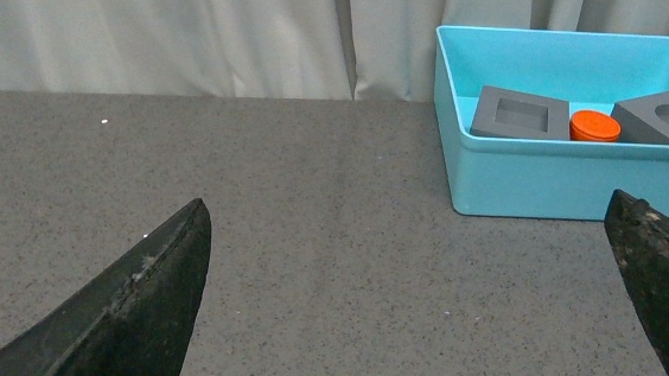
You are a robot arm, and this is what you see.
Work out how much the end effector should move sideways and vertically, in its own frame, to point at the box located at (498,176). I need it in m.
right: 0.119, down: 0.189
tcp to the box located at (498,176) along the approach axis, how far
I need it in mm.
269
